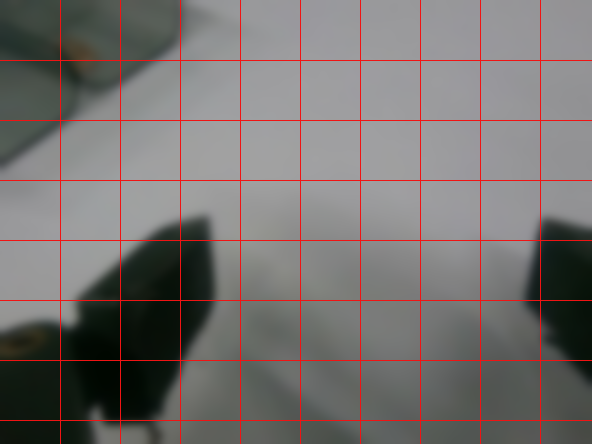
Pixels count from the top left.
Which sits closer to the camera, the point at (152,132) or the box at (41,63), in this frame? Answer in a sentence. The point at (152,132) is nearer the lens.
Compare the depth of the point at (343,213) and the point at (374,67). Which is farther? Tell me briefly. The point at (374,67).
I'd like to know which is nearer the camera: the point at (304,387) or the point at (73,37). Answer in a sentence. The point at (304,387) is the nearer one.
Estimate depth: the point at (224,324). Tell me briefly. 11.7 cm or so.
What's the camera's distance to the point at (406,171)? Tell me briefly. Estimated at 14.4 cm.
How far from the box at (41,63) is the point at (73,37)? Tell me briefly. Roughly 2.3 cm in a straight line.
